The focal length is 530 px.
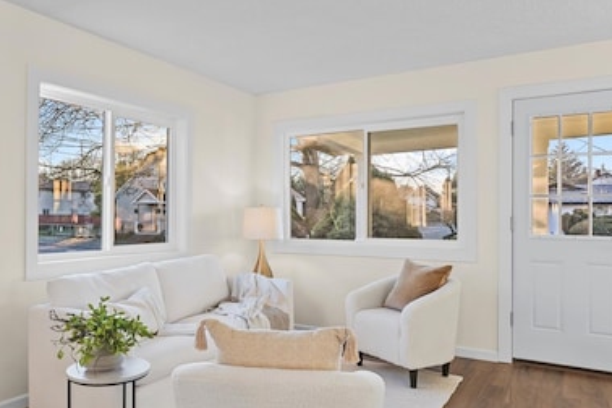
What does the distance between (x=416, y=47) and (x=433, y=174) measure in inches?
48.0

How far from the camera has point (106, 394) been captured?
2476 millimetres

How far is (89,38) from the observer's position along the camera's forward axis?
3.54 metres

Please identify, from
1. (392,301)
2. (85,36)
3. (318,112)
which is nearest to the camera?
(85,36)

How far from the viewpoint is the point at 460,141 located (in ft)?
15.5

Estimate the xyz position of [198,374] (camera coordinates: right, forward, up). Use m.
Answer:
(-0.35, 1.64, -0.55)

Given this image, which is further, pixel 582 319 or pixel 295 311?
pixel 295 311

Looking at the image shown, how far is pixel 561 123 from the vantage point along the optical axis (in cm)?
438

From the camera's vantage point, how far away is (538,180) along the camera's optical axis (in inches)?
175

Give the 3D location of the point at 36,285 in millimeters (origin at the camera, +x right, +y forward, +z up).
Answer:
(-1713, 3124, -521)

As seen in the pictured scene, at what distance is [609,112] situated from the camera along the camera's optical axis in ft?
14.0

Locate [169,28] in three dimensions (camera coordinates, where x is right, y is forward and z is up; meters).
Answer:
(-0.94, 3.50, 1.19)

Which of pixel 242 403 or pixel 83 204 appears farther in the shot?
pixel 83 204

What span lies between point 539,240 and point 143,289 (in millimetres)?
3080

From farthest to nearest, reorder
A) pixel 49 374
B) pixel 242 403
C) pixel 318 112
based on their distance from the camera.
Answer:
1. pixel 318 112
2. pixel 49 374
3. pixel 242 403

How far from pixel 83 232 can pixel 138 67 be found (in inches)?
53.5

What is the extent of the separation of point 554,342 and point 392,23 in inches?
107

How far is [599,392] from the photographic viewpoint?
3811mm

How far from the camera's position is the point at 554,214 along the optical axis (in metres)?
4.38

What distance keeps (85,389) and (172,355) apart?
0.48 metres

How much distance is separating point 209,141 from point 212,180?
365 millimetres

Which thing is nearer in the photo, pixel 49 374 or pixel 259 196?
pixel 49 374

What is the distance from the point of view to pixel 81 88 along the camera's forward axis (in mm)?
3473
